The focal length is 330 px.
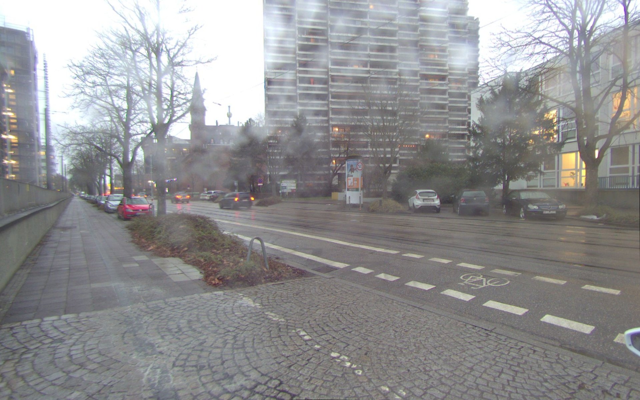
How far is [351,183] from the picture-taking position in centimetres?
2770

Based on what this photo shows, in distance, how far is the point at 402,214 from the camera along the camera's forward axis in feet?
60.2

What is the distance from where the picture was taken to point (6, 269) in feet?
18.3

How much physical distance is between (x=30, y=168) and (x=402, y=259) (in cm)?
8229

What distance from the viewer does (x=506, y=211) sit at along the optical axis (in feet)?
60.6

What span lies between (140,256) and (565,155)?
32.7m

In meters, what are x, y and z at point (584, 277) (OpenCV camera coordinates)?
(4.44, 1.22, 5.55)

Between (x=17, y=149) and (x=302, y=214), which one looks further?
(x=17, y=149)

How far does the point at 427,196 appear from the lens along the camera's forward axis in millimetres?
21088

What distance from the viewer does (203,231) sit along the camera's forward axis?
361 inches

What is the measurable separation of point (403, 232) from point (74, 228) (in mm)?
12910

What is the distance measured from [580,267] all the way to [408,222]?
7838 millimetres

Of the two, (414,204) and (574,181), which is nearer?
(414,204)

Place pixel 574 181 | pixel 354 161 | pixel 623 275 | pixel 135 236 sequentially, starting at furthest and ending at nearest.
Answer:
pixel 574 181 > pixel 354 161 > pixel 135 236 > pixel 623 275

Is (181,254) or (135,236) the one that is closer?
(181,254)

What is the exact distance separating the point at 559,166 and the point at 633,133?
6.01 meters

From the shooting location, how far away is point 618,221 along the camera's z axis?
495 inches

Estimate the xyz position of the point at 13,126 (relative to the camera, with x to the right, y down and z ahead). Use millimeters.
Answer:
(-51799, -12140, 54971)

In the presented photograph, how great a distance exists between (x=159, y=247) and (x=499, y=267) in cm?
787

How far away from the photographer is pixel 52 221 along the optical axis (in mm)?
15966

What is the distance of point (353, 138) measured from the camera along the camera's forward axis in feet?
79.4

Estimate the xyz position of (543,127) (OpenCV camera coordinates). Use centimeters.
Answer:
(1409, -460, 2093)

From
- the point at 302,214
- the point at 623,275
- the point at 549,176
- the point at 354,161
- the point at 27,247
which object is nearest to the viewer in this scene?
the point at 623,275
